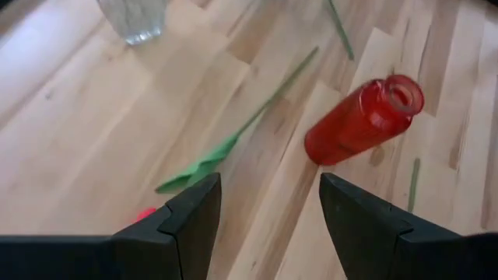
Q1. Measure the sideways offset of the red vase at pixel (362,120) from the jaws.
[A] 3.2 in to the left [B] 3.2 in to the right
A1. B

Q2. The red vase at pixel (362,120) — how far ahead of the fingertips along the approach axis?
[A] 4.1 in [B] 8.0 in [C] 15.5 in
A2. A

